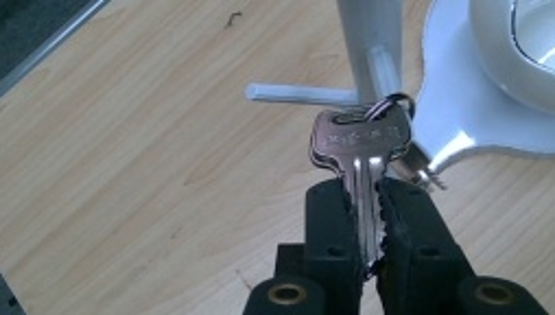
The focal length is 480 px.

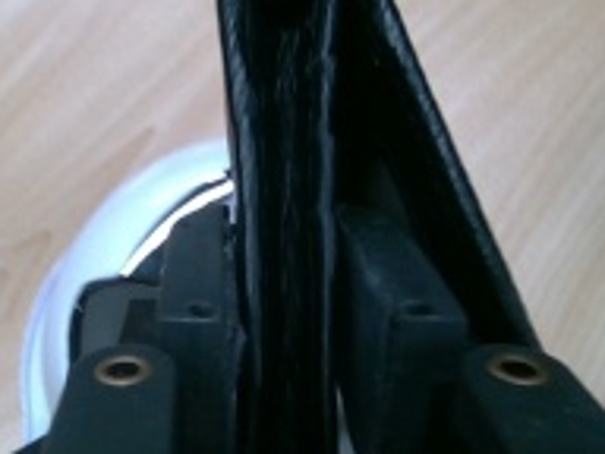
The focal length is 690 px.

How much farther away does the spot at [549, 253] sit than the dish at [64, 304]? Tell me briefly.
13.7 cm behind.
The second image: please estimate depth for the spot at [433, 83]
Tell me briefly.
Somewhere near 35.0 cm.
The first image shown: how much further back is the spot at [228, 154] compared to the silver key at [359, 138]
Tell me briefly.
24.4 cm more distance.
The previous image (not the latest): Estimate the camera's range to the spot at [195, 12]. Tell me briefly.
Estimated at 41.7 cm.
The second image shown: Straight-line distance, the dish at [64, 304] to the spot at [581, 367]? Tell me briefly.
About 22.0 cm, straight-line.
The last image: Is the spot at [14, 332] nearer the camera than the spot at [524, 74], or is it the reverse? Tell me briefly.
the spot at [14, 332]
